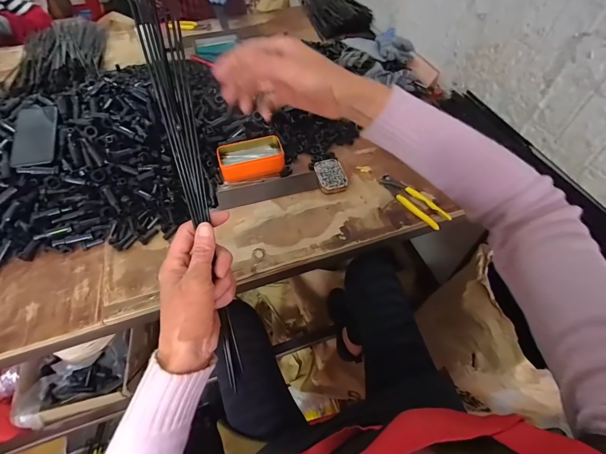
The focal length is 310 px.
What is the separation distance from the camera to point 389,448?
0.900 feet

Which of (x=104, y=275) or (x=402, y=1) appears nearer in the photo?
(x=104, y=275)

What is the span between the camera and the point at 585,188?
0.588 meters

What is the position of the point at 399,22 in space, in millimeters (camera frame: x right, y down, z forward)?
(293, -621, 940)

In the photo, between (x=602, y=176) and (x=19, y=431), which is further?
(x=19, y=431)

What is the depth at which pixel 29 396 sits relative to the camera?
88.6 centimetres

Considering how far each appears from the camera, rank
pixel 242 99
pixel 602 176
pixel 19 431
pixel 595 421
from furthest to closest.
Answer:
1. pixel 19 431
2. pixel 602 176
3. pixel 242 99
4. pixel 595 421

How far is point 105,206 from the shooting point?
0.605 m

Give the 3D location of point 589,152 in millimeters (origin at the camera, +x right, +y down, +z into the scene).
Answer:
(517, -134, 560)

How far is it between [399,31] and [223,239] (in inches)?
33.29

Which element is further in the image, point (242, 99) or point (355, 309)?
point (355, 309)

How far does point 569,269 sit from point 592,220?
423 millimetres

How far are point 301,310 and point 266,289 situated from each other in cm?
20.0

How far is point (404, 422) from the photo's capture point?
1.009 ft

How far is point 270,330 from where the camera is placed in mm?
1205

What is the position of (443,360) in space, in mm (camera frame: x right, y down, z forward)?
(331, 317, 731)

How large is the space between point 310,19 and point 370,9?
23.3 centimetres

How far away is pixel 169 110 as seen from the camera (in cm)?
29.9

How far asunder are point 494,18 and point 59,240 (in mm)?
974

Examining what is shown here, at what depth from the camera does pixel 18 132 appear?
627mm

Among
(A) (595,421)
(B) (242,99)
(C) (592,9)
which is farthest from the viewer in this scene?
(C) (592,9)

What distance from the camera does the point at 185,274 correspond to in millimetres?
290

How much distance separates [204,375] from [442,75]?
90.1cm
